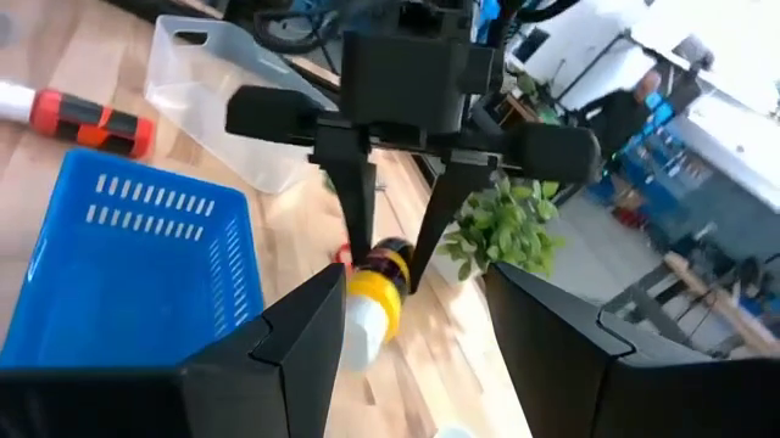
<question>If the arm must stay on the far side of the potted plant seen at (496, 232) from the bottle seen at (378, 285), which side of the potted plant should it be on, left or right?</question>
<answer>Right.</answer>
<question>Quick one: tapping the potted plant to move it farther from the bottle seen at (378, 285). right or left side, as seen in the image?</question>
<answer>Left.</answer>
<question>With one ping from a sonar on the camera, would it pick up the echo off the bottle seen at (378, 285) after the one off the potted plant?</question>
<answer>No.</answer>
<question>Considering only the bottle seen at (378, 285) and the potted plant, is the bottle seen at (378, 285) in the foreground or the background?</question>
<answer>The foreground.</answer>
